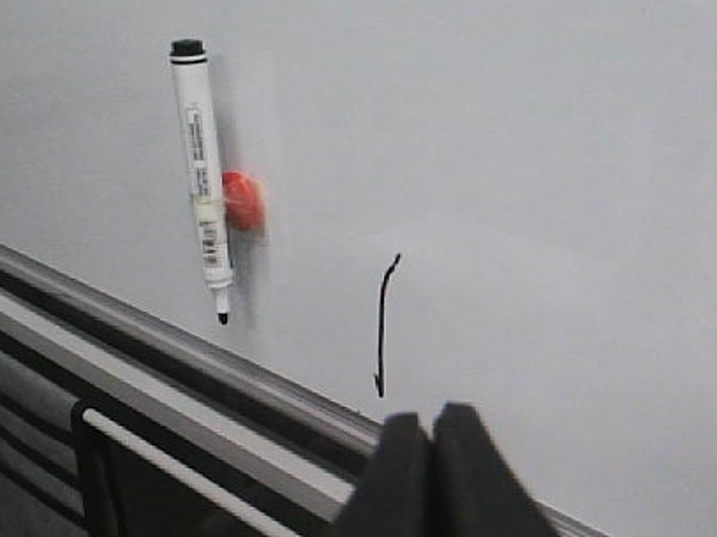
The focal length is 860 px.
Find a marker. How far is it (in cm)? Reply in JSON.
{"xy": [187, 53], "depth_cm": 37.6}
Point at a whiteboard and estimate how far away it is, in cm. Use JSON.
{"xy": [649, 90], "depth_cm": 27.1}
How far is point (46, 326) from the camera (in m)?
0.59
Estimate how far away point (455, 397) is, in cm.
36.8
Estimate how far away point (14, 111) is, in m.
0.53
